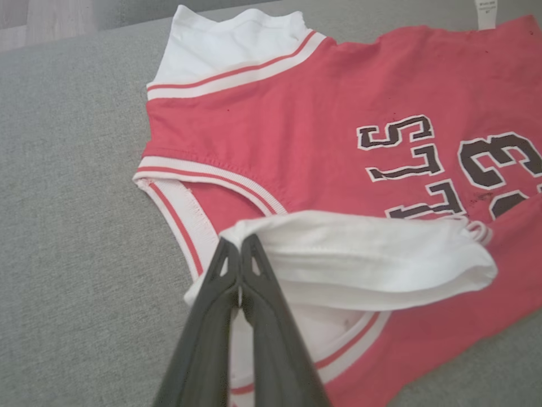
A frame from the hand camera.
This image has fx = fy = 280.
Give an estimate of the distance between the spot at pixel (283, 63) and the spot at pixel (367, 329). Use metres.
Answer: 0.207
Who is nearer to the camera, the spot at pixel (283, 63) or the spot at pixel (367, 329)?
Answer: spot at pixel (367, 329)
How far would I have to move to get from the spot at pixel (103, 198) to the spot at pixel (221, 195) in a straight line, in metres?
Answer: 0.075
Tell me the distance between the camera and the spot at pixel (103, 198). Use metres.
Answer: 0.165
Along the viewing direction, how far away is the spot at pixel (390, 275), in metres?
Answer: 0.121
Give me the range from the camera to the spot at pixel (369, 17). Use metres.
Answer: 0.315
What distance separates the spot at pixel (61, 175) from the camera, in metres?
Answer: 0.170
